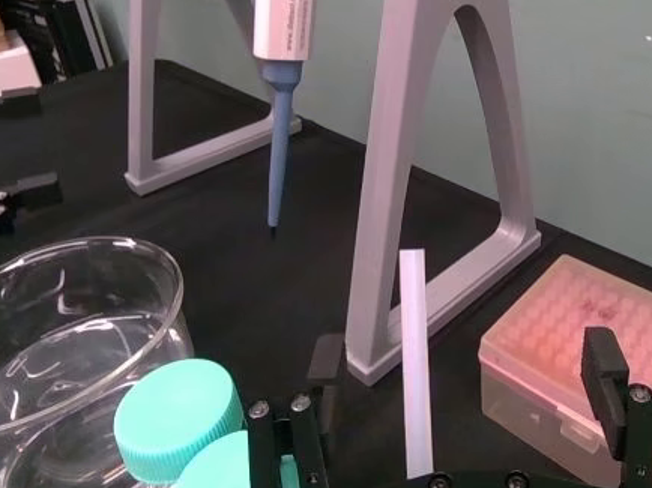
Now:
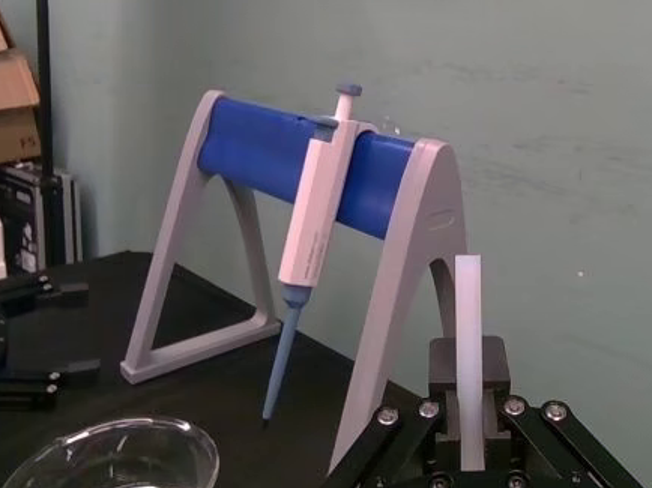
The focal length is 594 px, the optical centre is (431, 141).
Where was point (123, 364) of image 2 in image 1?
[128, 175]
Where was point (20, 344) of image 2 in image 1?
[21, 163]
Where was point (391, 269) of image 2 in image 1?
[398, 22]
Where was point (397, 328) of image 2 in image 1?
[415, 103]
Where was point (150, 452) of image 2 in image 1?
[109, 278]
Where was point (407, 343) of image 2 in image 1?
[451, 133]
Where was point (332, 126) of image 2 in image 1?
out of view
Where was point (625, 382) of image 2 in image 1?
out of view
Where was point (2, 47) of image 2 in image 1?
out of view
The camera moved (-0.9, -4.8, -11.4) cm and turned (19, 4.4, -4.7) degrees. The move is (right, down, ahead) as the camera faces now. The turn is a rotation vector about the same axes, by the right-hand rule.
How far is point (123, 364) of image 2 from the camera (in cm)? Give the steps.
Same point in image 1: (128, 175)
Lens distortion: small
Corrected for the turn = (128, 175) rotated by (-19, -4.4, 4.7) degrees = (32, 360)
Shift in x = 32 − 123 = -91 px
Pixels from centre = 32 − 431 = -399 px
Depth = (focal length × move right − pixels from centre × move ahead) ÷ shift = (594 × (-0.9) − (-399) × (-11.4)) ÷ (-91) = (-534.6 − 4548.6) ÷ (-91) = -5083.2 ÷ (-91) = 55.9 cm
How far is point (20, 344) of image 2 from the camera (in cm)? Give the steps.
Same point in image 1: (21, 163)
Lens distortion: small
Corrected for the turn = (21, 163) rotated by (-19, -4.4, 4.7) degrees = (-89, 337)
Shift in x = -89 − 20 = -109 px
Pixels from centre = -89 − 431 = -520 px
Depth = (focal length × move right − pixels from centre × move ahead) ÷ shift = (594 × (-0.9) − (-520) × (-11.4)) ÷ (-109) = (-534.6 − 5928) ÷ (-109) = -6462.6 ÷ (-109) = 59.3 cm
